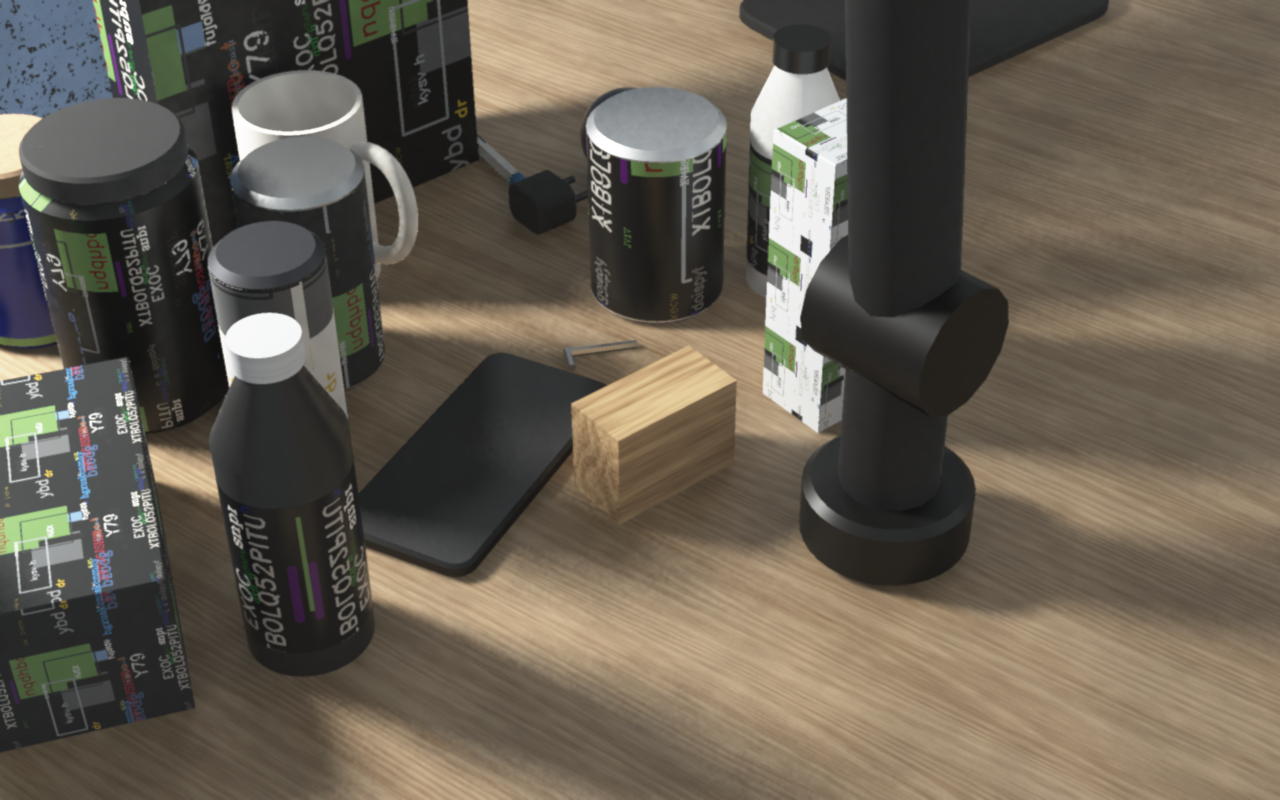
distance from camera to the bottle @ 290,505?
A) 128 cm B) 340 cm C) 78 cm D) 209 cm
C
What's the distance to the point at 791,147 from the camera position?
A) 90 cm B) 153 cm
A
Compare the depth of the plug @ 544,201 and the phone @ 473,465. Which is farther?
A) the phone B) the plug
B
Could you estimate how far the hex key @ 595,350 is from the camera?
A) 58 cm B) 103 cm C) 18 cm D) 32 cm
B
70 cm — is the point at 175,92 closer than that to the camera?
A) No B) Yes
A
